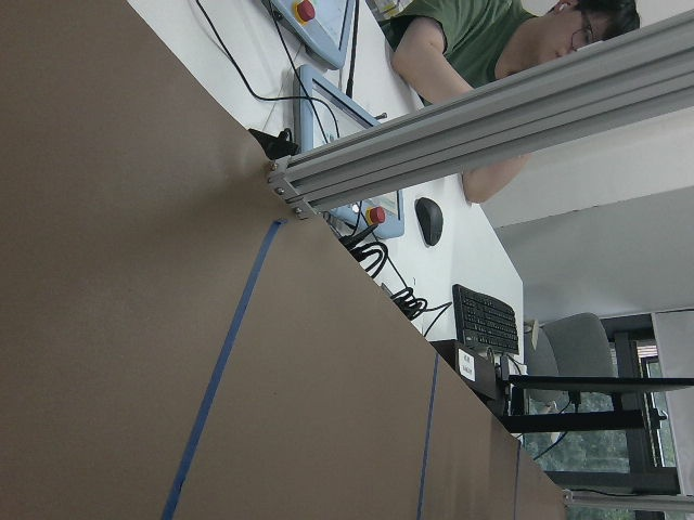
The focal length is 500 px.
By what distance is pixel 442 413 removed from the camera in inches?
30.85

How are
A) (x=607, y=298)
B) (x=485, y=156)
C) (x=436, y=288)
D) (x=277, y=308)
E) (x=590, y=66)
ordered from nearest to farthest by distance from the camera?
(x=590, y=66) → (x=485, y=156) → (x=277, y=308) → (x=436, y=288) → (x=607, y=298)

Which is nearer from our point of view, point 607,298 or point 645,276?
point 645,276

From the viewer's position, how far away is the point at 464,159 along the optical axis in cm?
44.5

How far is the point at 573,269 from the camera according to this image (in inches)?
99.00

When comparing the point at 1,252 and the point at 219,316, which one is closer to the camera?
the point at 1,252

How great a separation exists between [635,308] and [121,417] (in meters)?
2.897

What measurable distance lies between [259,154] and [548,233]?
6.837 feet

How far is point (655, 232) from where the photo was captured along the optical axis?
220.0cm

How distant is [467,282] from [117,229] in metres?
1.030

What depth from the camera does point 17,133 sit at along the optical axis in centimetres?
32.6

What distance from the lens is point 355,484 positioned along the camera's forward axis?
0.563 metres

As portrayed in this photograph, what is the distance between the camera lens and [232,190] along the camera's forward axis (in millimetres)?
481

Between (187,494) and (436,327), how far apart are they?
753 mm

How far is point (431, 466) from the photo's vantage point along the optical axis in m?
0.722

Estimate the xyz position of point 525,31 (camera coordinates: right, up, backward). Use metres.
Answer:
(0.438, 0.570, -1.240)

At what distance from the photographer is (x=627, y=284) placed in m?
2.536

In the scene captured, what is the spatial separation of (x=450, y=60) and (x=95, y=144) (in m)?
1.129

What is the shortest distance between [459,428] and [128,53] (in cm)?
70.5

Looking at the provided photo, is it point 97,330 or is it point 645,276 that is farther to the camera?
point 645,276

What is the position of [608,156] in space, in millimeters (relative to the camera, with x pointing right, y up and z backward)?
(1166, 476, -2248)

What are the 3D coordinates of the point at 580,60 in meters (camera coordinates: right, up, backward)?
(0.171, 0.149, -0.368)

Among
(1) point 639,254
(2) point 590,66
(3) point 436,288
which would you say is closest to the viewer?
(2) point 590,66
